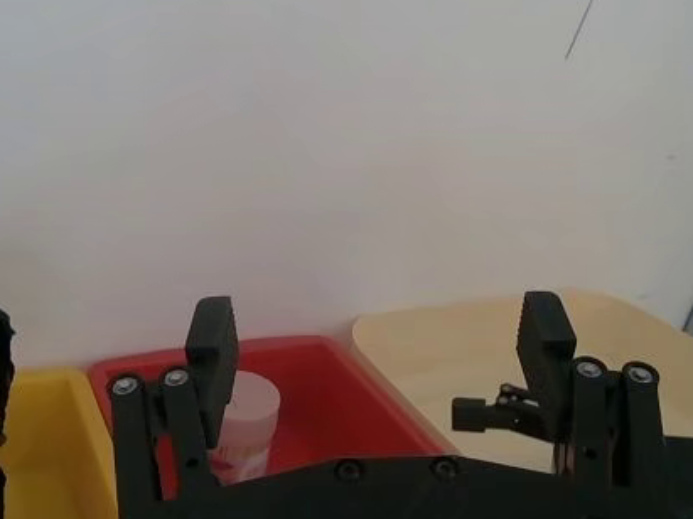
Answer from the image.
Figure out whether pixel [147, 336] or pixel [46, 191] is nearer the camera. pixel [46, 191]
What's the range from the camera to pixel [176, 230] (inches)? approximately 16 inches
How far does the camera sit from pixel [152, 90] (inches)? approximately 15 inches
Please verify whether the lens is less than 27 inches from pixel [250, 238]. yes
Please report the distance between the lens and pixel [429, 107]. In inches, please. approximately 20 inches
